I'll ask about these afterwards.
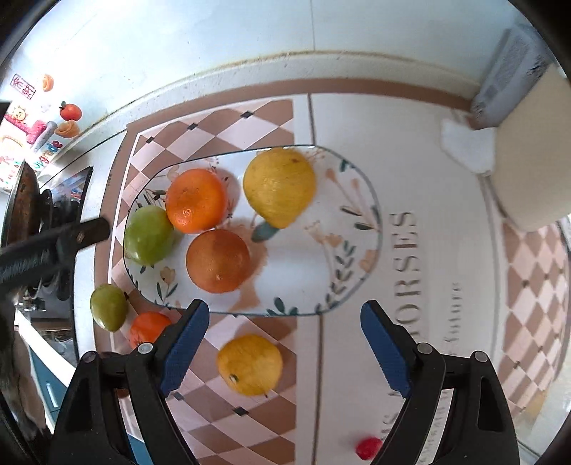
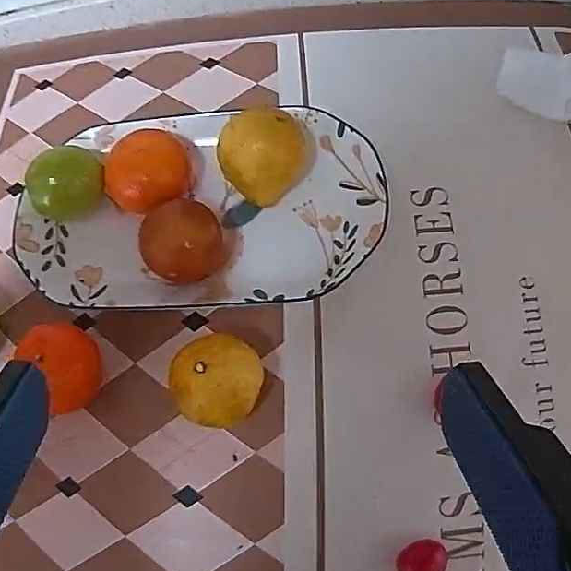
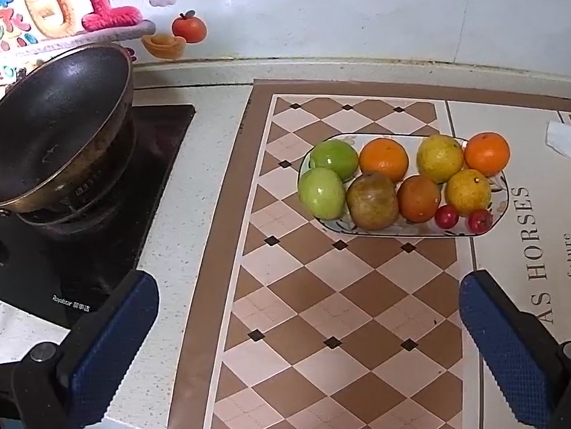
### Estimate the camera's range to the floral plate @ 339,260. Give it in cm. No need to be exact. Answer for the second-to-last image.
38 centimeters.

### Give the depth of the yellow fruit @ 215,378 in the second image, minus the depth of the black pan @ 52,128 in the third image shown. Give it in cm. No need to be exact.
-19 centimeters.

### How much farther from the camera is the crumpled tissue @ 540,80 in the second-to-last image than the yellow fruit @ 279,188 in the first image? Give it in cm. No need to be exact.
27 centimeters.

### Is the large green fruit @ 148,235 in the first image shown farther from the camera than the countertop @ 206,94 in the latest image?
Nope.

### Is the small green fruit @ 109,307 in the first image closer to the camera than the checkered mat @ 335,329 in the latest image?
Yep.

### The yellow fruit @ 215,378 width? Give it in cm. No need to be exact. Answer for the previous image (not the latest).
6 centimeters.

